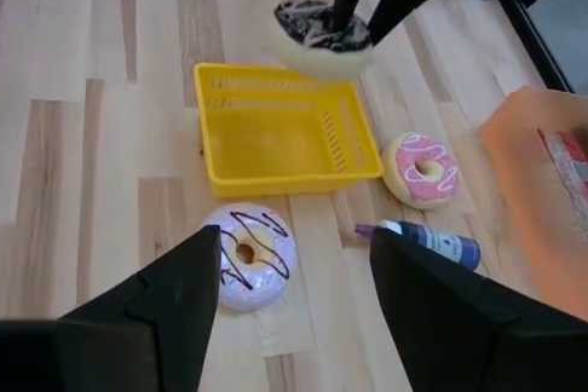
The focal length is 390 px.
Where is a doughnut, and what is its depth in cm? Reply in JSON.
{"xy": [258, 259], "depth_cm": 31.0}
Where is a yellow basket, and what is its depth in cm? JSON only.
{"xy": [286, 132], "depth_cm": 40.0}
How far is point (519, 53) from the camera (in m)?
0.604
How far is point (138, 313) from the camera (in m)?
0.060
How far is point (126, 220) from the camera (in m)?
0.315
